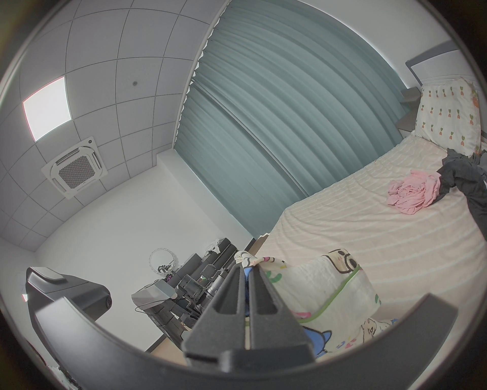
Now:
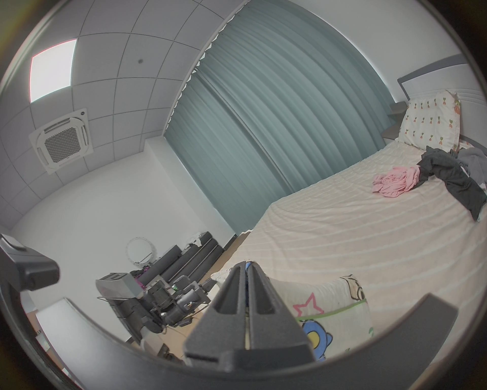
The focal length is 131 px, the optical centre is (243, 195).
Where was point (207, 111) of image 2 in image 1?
[211, 121]
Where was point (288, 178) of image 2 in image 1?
[301, 182]
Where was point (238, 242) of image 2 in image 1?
[257, 246]
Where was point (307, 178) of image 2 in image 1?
[321, 181]
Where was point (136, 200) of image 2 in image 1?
[155, 213]
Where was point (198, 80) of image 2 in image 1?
[197, 91]
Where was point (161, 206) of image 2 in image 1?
[179, 216]
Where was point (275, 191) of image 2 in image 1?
[288, 196]
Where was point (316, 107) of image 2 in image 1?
[321, 104]
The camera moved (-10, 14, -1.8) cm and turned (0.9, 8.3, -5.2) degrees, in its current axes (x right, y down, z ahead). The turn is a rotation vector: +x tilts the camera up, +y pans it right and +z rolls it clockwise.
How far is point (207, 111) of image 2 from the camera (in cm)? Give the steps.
In image 1: (211, 121)
Lens distortion: too large to triangulate
Estimated depth ~ 185.8 cm
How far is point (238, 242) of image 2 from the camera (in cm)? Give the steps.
In image 1: (257, 246)
Lens distortion: small
Without the rotation = (257, 246) rotated by (-0.9, -8.3, 5.2) degrees = (233, 248)
Shift in y = 248 - 242 = 6 px, too small to triangulate
Estimated depth ~ 257.0 cm
